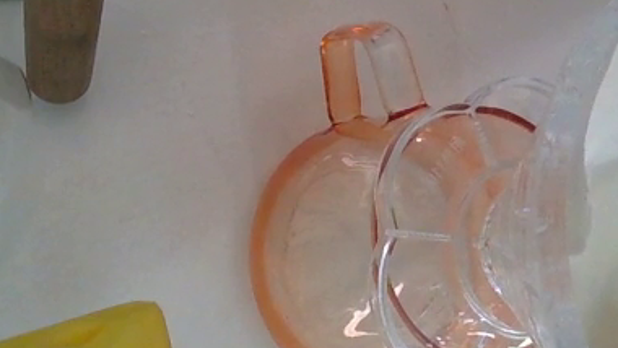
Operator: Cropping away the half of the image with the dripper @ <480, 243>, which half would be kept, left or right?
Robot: Left
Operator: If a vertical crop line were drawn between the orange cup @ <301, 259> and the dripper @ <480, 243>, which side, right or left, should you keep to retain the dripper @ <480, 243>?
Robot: Right
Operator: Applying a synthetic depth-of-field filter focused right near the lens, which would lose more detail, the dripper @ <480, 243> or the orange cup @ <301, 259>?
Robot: The orange cup
